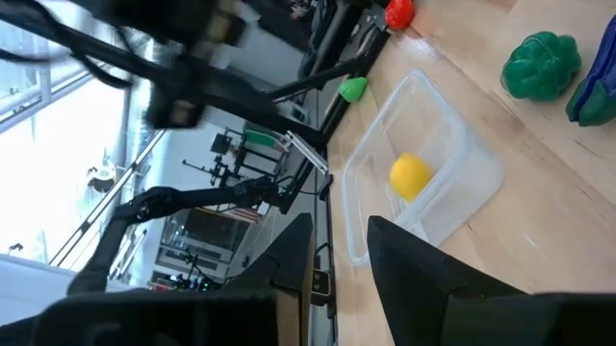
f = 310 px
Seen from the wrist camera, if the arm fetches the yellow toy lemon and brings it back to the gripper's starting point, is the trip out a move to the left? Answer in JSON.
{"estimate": "no"}
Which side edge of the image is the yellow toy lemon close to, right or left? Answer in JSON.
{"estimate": "right"}
